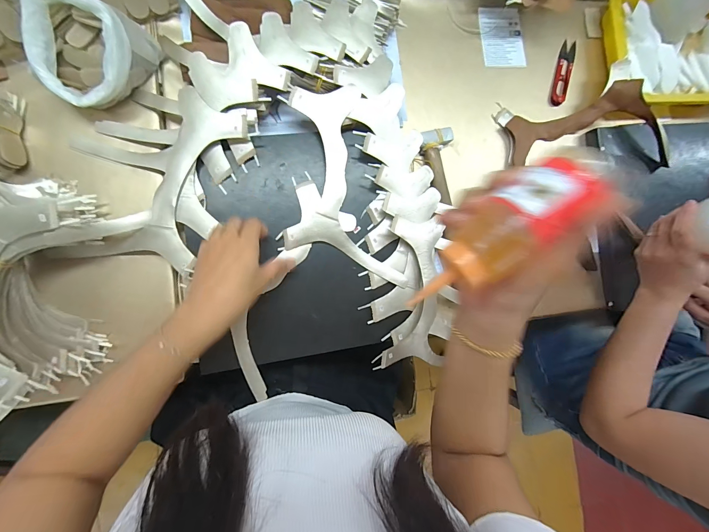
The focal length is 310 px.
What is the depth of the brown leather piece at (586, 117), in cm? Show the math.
Edges: (507, 163), (663, 131)
True span ≈ 25.3 cm
Span in pixels = √((663 − 507)² + (163 − 131)²) = 159 px
Distance from the camera = focal length × true span / span in pixels = 310 × 25.3 / 159 = 49.3 cm
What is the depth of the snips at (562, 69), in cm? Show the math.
Edges: (572, 41), (556, 107)
True span ≈ 11.3 cm
Span in pixels = √((572 − 556)² + (107 − 41)²) = 68 px
Distance from the camera = focal length × true span / span in pixels = 310 × 11.3 / 68 = 51.5 cm
